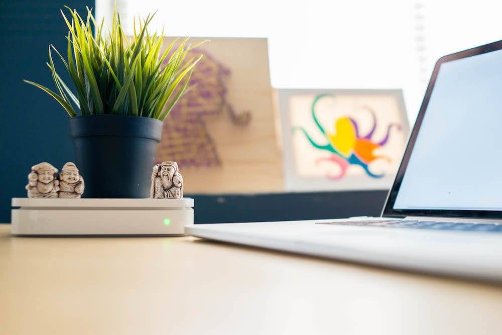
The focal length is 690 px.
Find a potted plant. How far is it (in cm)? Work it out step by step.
Pixel: (117, 101)
Edge pixels: (117, 13), (117, 197)
Apparent size = 197 − 13 = 184 px
Actual size ≈ 17.9 cm
Distance from the camera = focal length × actual size ÷ apparent size = 690 × 17.9 ÷ 184 = 67.1 cm
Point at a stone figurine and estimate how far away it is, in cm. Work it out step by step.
Pixel: (166, 181)
Edge pixels: (166, 161), (166, 198)
Apparent size = 198 − 161 = 37 px
Actual size ≈ 3.5 cm
Distance from the camera = focal length × actual size ÷ apparent size = 690 × 3.5 ÷ 37 = 65.3 cm
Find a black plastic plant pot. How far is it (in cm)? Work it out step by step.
Pixel: (115, 153)
Edge pixels: (85, 115), (148, 197)
Apparent size = √((148 − 85)² + (197 − 115)²) = 103 px
Actual size ≈ 9.9 cm
Distance from the camera = focal length × actual size ÷ apparent size = 690 × 9.9 ÷ 103 = 66.3 cm
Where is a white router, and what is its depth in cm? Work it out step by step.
Pixel: (101, 216)
Edge pixels: (12, 216), (192, 216)
Apparent size = 192 − 12 = 180 px
Actual size ≈ 16.2 cm
Distance from the camera = focal length × actual size ÷ apparent size = 690 × 16.2 ÷ 180 = 62.1 cm
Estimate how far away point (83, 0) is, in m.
0.985
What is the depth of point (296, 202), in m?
0.989
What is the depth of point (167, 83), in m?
0.691
